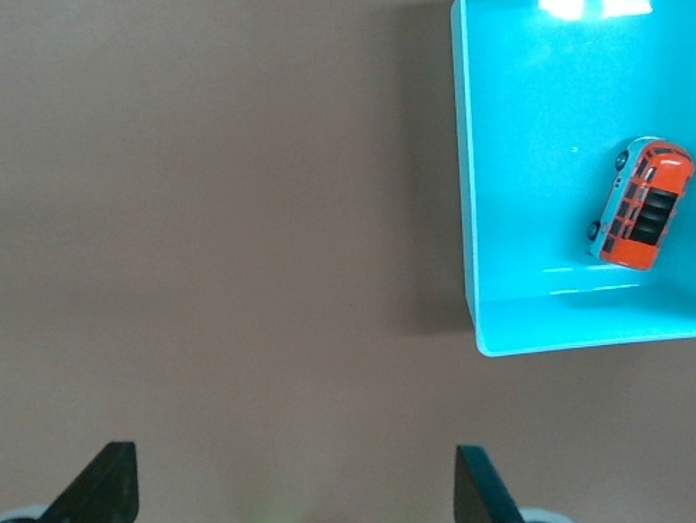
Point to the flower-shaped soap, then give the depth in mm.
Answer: I can't tell, because I don't see any flower-shaped soap.
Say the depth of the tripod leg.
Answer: I'd need a view that shows the tripod leg, and this one doesn't.
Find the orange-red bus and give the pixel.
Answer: column 642, row 202
